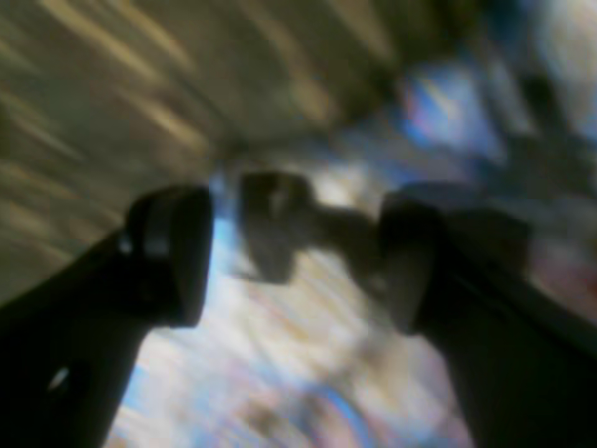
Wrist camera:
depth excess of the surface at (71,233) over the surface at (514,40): 4.0cm
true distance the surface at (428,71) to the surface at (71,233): 16.9cm
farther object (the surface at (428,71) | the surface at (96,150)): the surface at (96,150)
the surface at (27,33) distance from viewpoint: 14.2cm
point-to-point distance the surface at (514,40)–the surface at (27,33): 19.4cm
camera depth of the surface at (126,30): 13.7cm
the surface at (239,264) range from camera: 15.1cm
